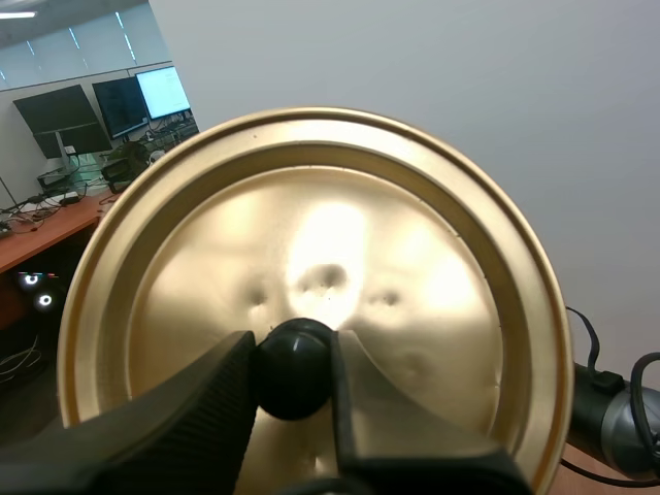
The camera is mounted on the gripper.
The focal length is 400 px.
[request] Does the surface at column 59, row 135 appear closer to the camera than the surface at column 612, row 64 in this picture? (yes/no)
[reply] No.
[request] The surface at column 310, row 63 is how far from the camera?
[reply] About 499 millimeters.
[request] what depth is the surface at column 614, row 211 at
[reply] About 469 millimeters.
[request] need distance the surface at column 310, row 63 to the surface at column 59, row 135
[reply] About 2532 millimeters.
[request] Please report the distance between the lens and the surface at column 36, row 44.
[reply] About 3425 millimeters.
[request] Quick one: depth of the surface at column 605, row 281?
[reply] About 513 millimeters.
